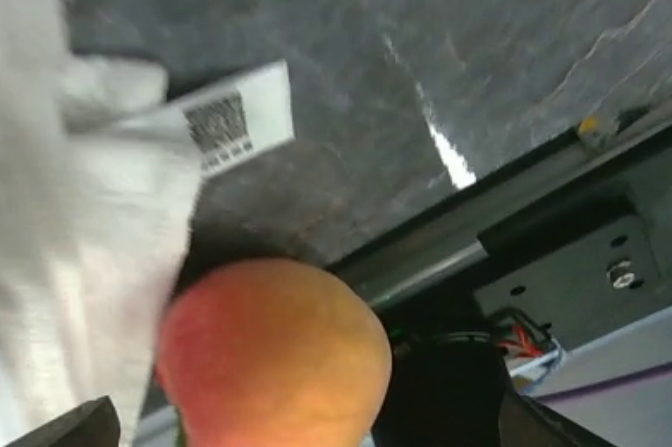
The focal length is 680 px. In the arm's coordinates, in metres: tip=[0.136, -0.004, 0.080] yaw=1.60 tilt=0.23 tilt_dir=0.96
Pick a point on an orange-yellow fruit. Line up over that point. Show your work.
Orange-yellow fruit: pixel (275, 356)
Going straight down, the gripper lands at: (257, 161)
Gap right in the picture ≈ -0.004 m
Gap up in the picture ≈ -0.027 m
Picture right, in the arm's axes = (cos(yaw), sin(yaw)) = (cos(1.60), sin(1.60)) = (-0.029, 1.000)
Picture up, in the arm's axes = (-sin(yaw), cos(yaw)) = (-1.000, -0.029)
Move = gap right × picture right + gap up × picture up = -0.004 × (-0.029, 1.000) + (-0.027) × (-1.000, -0.029) = (0.027, -0.003) m
Goal = tip + move = (0.136, -0.004) + (0.027, -0.003) = (0.163, -0.007) m
Length of the move = √(0.027² + (-0.003)²) = 0.027 m
Lined up before moving (within 0.02 m)? 0.027 ≥ 0.02, so no
